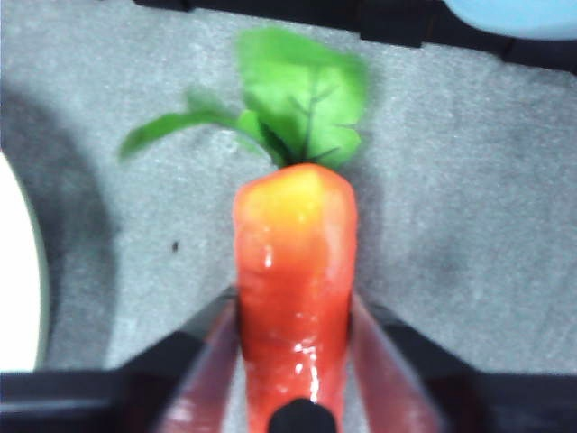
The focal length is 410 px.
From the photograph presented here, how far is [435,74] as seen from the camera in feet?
0.509

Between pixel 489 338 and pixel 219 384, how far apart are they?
3.56 inches

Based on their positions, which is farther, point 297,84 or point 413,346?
point 297,84

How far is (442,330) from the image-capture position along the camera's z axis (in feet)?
0.461

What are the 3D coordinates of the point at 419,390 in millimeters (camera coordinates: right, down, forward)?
(25, 35, 83)

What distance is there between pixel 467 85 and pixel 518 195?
4.5 centimetres

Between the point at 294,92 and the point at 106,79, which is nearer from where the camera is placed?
the point at 294,92

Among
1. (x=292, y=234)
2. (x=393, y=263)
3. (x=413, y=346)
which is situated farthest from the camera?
(x=393, y=263)

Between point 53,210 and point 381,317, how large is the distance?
13.8 cm

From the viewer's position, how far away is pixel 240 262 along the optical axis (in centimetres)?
12.0

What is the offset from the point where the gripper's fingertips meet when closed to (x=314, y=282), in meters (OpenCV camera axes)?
(0.005, -0.007, -0.022)

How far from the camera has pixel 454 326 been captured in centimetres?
14.0

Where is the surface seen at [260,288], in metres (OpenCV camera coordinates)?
(-0.010, 0.021, 0.114)

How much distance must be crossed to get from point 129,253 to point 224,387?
6.9cm

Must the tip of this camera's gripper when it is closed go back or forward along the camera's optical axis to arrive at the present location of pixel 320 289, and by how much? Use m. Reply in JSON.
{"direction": "back", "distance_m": 0.021}

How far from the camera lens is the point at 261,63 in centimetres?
15.6

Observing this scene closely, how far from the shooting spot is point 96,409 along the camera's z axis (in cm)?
5.3

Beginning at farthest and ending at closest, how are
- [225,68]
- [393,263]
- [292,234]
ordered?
[225,68] → [393,263] → [292,234]

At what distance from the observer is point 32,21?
18.3cm

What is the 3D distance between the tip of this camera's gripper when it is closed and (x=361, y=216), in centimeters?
3.9

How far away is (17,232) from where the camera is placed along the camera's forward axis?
0.138 m

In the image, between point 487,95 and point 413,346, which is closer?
point 413,346

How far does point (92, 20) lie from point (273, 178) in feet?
0.407

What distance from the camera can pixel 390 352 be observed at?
9.6 centimetres

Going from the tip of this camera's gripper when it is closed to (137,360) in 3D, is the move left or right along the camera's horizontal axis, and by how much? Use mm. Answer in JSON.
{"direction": "left", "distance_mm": 32}

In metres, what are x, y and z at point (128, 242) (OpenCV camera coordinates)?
(-0.066, 0.011, 0.160)

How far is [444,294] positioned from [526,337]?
0.029 m
